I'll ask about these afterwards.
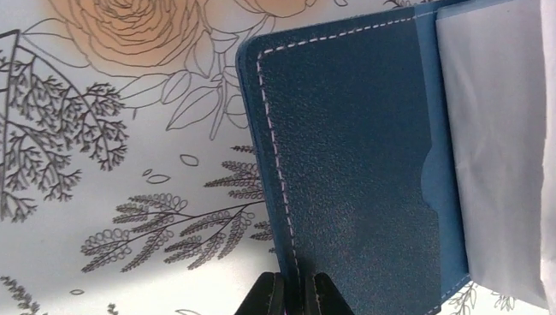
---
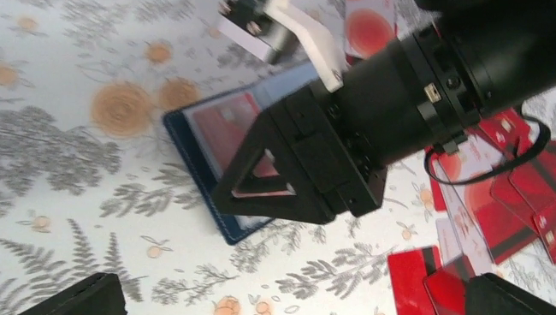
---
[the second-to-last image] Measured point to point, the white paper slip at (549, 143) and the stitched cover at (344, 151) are 55 mm apart.
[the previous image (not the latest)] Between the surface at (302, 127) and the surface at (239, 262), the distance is 49 mm.
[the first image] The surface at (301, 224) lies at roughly 100 mm from the camera.
